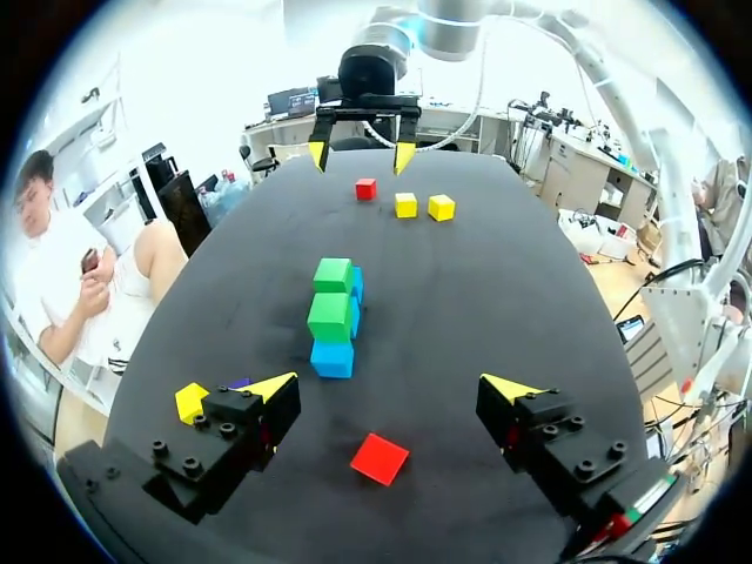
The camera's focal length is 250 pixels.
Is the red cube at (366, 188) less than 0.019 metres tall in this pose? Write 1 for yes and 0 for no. 0
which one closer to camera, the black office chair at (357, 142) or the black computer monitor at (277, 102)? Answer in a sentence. The nearer one is the black office chair.
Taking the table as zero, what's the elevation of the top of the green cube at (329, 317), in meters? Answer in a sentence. It reaches 0.059 metres.
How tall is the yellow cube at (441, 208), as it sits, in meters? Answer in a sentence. It's 0.031 metres tall.
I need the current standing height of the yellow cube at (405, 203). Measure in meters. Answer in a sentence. It's 0.031 metres tall.
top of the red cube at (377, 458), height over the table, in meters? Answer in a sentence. It reaches 0.030 metres.
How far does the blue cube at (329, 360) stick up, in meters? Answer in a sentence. I'd say 0.030 metres.
